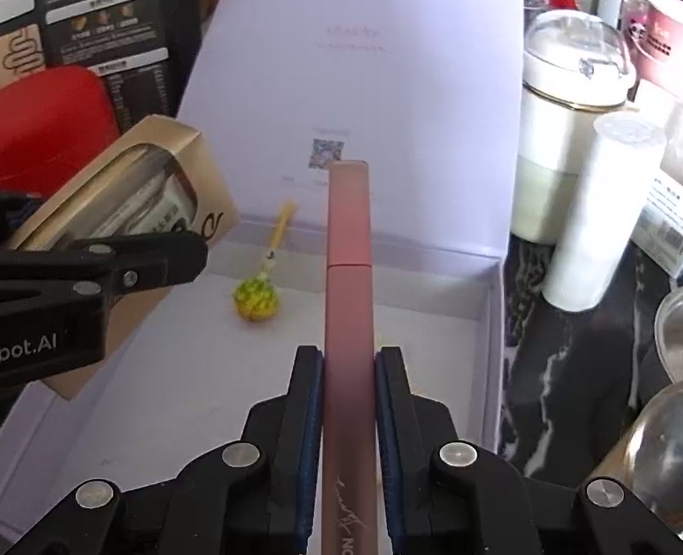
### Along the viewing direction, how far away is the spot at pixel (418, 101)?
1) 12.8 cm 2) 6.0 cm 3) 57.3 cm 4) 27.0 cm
4

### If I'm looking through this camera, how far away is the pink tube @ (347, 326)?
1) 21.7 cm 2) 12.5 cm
2

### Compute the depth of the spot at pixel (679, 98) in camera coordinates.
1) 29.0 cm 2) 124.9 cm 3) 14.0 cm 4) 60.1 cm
1

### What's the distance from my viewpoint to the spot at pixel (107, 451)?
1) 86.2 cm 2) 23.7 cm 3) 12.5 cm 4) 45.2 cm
2

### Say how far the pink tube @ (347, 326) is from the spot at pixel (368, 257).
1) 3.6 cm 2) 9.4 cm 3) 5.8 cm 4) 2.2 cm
4

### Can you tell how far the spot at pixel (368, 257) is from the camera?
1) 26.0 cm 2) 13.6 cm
2

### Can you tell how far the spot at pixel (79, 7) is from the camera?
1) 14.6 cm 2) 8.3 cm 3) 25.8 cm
3

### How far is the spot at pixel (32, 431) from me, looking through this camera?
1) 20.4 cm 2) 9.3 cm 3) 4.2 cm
1

